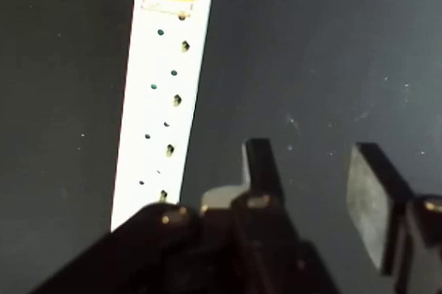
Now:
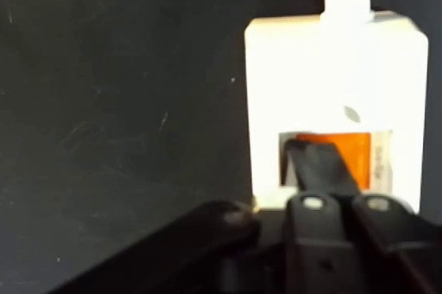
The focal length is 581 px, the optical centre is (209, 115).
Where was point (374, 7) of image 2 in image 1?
out of view
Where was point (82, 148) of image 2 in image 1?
out of view
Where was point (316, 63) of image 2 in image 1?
out of view
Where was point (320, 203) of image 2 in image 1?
on the gripper
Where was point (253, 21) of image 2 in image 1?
out of view
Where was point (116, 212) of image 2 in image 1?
out of view
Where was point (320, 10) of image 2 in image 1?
out of view
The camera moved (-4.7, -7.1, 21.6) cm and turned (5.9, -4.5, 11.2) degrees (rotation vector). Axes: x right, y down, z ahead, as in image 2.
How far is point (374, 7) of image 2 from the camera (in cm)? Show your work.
In image 1: out of view, so can't triangulate
Depth by eye: about 19.2 cm
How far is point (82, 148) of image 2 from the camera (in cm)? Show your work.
In image 1: out of view, so can't triangulate
Depth by eye: about 21.9 cm
